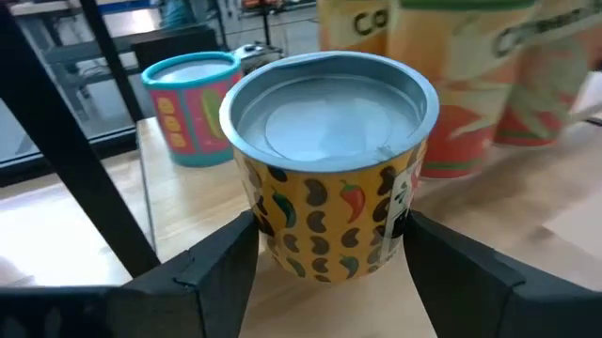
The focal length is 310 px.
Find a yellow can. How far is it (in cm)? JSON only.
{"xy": [328, 169], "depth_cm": 6.9}
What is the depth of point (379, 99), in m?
0.10
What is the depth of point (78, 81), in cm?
245.0
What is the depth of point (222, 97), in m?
0.18
